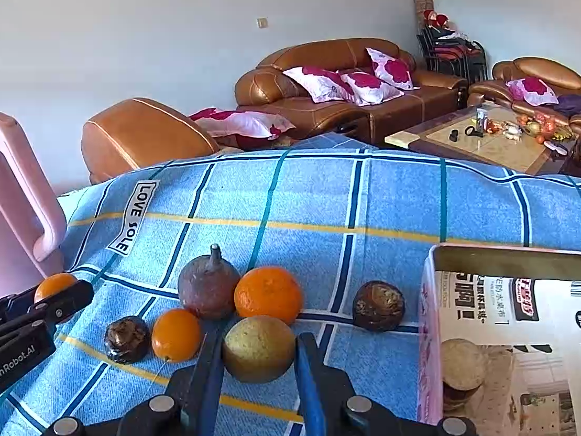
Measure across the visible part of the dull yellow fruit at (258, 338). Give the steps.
Actual size ≈ 2.6 cm
Opposite edges: (258, 315), (258, 382)
Apparent size = 382 - 315 = 67 px
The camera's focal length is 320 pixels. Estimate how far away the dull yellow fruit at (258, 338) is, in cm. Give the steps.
Depth = focal length * actual size / apparent size = 320 * 2.6 / 67 = 12.4 cm
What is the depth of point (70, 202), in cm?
44.7
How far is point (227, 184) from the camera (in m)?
0.320
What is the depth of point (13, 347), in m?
0.119
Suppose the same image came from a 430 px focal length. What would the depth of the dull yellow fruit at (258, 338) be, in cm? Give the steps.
Depth = focal length * actual size / apparent size = 430 * 2.6 / 67 = 16.7 cm
